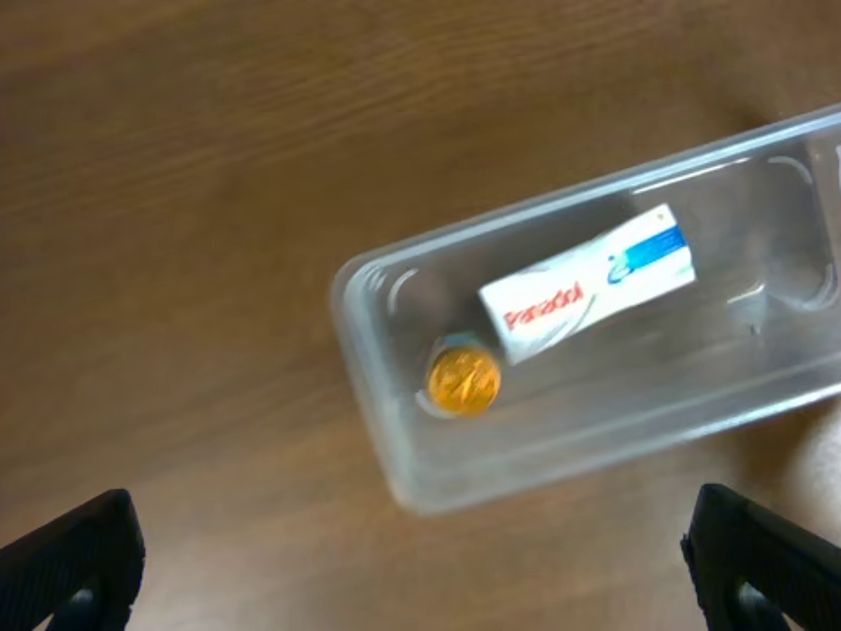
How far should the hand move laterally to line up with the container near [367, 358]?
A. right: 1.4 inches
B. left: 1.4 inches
B. left: 1.4 inches
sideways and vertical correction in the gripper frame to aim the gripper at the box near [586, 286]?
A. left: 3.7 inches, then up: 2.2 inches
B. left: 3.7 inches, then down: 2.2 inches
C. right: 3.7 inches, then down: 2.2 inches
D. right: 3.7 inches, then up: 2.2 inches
C. right: 3.7 inches, then down: 2.2 inches
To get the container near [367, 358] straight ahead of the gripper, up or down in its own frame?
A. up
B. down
B. down
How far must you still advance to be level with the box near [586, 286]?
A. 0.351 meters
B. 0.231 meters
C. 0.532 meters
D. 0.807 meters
B. 0.231 meters
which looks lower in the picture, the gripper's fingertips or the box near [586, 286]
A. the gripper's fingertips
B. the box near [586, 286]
A. the gripper's fingertips
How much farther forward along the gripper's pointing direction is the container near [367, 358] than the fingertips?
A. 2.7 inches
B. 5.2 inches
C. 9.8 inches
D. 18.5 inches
C. 9.8 inches
